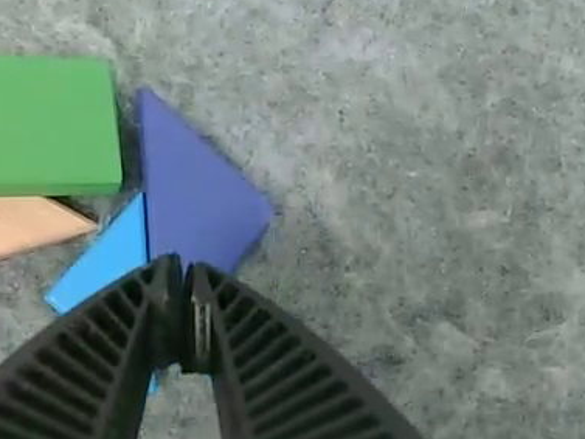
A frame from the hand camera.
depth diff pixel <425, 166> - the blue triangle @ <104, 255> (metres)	0.034
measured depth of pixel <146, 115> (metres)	0.174
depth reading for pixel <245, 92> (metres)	0.190
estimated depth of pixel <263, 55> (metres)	0.193
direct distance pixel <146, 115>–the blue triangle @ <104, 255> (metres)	0.037
